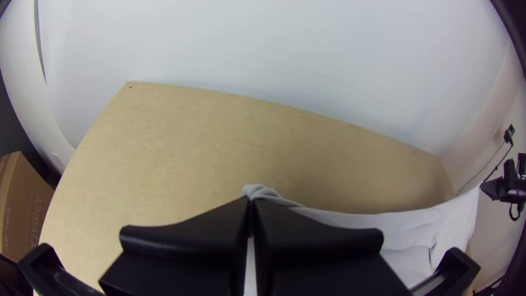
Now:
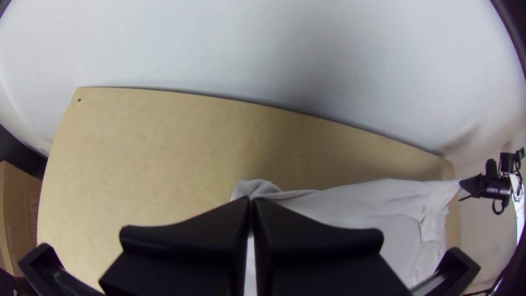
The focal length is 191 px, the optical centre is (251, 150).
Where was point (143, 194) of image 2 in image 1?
[180, 133]
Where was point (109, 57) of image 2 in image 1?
[163, 59]
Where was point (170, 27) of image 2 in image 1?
[208, 44]
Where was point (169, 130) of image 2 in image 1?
[200, 105]
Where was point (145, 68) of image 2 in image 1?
[186, 71]
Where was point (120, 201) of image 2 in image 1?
[161, 137]
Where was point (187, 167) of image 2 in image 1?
[211, 122]
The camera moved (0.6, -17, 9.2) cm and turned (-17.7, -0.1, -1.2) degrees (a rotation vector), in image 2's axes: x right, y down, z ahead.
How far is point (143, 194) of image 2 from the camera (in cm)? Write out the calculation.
Match in image 1: (180, 133)
Lens distortion: too large to triangulate
Estimated depth ≈ 18.6 cm
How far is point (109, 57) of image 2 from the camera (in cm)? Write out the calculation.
Match in image 1: (163, 59)
Lens distortion: too large to triangulate
Estimated depth ≈ 17.6 cm
